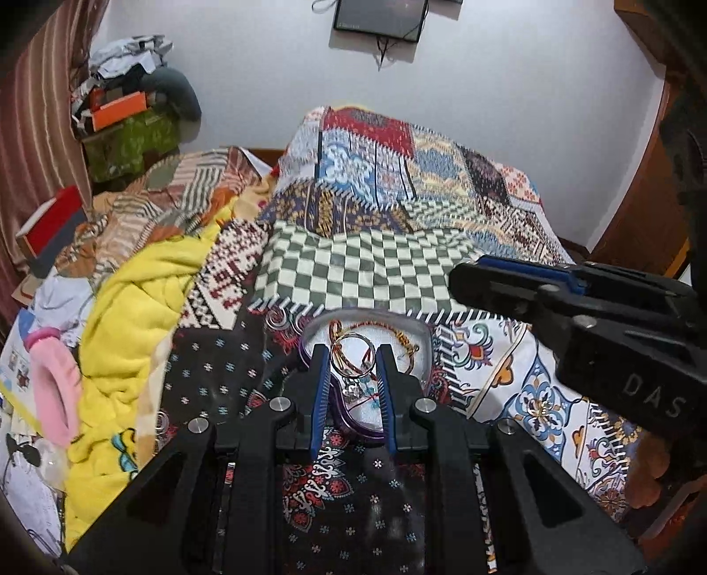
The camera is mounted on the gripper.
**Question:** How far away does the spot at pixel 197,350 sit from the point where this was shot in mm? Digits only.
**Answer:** 190

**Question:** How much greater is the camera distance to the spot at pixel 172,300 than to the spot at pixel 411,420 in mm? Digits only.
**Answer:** 193

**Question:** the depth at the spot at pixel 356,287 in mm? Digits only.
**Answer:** 254

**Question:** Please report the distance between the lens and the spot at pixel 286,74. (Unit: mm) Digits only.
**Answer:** 1030

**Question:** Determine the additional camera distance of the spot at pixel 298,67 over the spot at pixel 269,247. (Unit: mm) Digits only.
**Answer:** 741

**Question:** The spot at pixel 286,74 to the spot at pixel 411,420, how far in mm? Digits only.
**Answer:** 1495

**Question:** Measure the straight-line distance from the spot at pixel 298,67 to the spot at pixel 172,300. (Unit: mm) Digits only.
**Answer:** 1317

